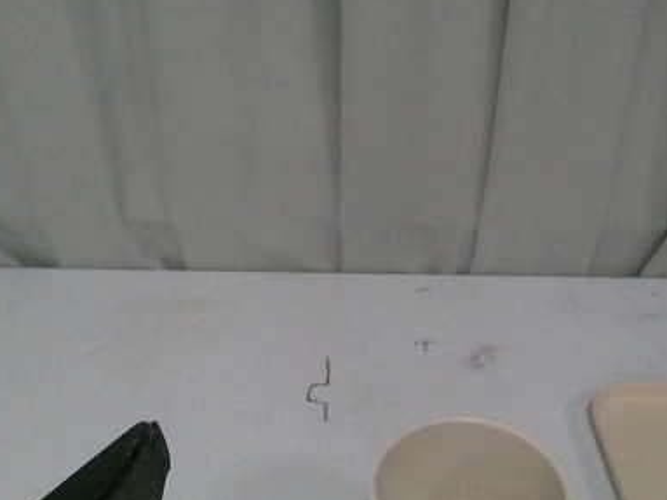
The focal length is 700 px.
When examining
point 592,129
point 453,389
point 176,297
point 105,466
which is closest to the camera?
point 105,466

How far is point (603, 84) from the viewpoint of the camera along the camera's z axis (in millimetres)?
517

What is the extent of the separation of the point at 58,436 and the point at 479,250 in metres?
0.369

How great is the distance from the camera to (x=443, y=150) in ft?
1.818

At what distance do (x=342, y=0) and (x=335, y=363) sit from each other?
0.264m

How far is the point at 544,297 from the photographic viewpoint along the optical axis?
60.7 cm

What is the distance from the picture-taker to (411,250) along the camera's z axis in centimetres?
62.1

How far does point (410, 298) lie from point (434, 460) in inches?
10.08

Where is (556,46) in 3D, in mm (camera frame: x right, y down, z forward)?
(162, -148, 503)

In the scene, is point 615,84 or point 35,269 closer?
point 615,84

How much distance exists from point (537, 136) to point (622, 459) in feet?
0.822

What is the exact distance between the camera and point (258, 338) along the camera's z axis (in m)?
0.559

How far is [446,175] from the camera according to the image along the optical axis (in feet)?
1.862

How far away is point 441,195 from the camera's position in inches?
22.87

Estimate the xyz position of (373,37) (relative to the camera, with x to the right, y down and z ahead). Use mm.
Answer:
(29, -152, 506)

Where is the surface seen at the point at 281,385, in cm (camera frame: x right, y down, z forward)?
(-3.8, 10.0, 51.0)

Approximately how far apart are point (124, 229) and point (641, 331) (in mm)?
451

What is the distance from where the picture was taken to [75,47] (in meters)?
0.525

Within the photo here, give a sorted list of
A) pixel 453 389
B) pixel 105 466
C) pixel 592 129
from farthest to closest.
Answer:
pixel 592 129
pixel 453 389
pixel 105 466

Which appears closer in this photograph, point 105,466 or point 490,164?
point 105,466

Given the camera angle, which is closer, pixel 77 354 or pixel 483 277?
pixel 77 354

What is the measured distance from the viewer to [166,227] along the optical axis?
623mm

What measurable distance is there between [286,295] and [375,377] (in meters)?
0.134
